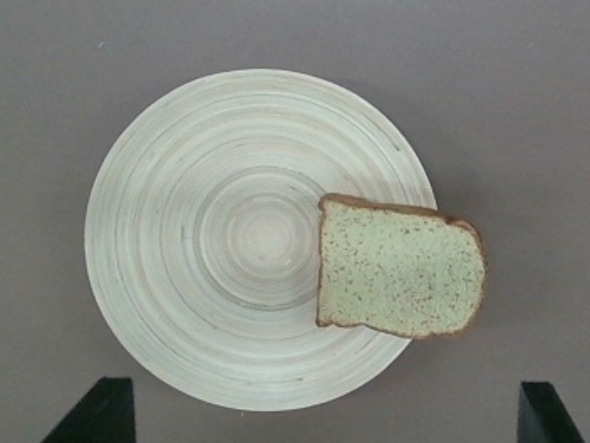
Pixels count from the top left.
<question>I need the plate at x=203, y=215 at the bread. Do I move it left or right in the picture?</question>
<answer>right</answer>
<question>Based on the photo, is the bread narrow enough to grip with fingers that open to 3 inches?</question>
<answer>no</answer>
